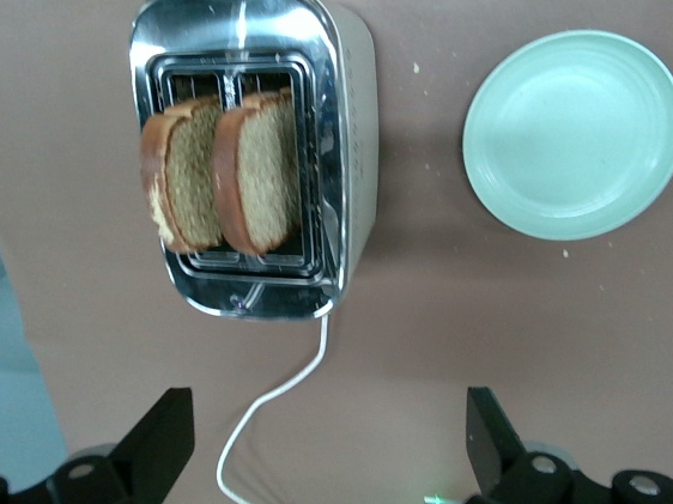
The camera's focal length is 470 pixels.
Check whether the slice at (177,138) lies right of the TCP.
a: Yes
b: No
b: No

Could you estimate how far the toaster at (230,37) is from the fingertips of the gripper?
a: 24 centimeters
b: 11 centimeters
a: 24 centimeters

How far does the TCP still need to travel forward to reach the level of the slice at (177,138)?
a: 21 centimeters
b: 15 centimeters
b: 15 centimeters

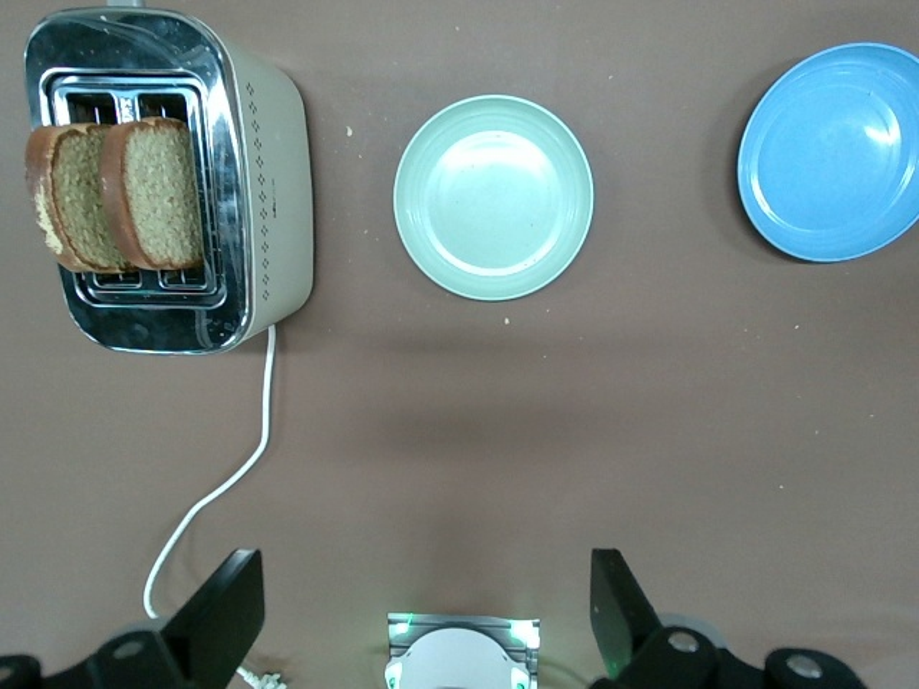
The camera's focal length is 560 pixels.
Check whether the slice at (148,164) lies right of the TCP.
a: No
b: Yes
a: No

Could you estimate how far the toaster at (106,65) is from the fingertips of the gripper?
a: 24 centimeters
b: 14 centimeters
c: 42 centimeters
c: 42 centimeters

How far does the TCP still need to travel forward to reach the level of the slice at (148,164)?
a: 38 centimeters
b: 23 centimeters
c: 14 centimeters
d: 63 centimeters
b: 23 centimeters

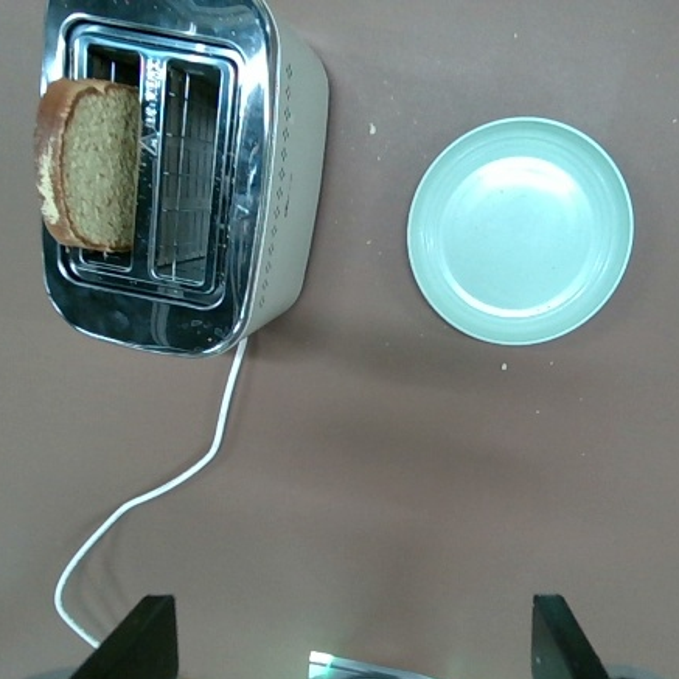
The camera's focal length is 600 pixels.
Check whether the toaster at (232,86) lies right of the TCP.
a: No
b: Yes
a: No

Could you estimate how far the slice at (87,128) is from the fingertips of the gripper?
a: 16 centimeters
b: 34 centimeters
b: 34 centimeters

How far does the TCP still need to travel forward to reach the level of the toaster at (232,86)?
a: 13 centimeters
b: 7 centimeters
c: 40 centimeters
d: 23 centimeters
d: 23 centimeters

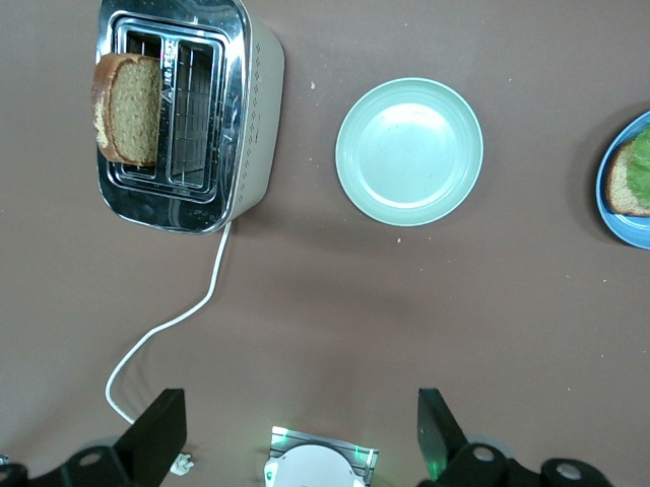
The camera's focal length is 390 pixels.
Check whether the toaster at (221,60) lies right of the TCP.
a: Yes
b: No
b: No

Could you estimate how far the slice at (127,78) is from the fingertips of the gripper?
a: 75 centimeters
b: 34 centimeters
b: 34 centimeters

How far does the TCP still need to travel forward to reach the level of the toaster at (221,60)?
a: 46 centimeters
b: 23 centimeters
b: 23 centimeters

